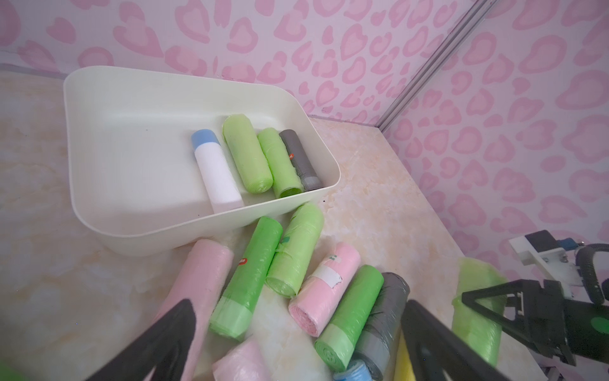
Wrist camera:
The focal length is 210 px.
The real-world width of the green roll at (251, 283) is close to 3.8cm.
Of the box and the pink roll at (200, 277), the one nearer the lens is the pink roll.
